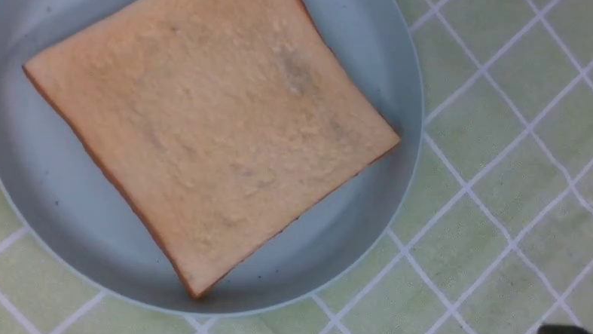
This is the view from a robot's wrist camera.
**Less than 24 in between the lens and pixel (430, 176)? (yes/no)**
Yes.

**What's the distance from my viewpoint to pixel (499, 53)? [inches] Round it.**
14 in.

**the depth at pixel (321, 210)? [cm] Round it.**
32 cm.

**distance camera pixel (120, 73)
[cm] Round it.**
29 cm.

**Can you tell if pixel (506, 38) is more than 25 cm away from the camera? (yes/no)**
Yes.

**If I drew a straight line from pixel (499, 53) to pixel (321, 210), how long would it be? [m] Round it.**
0.13 m.

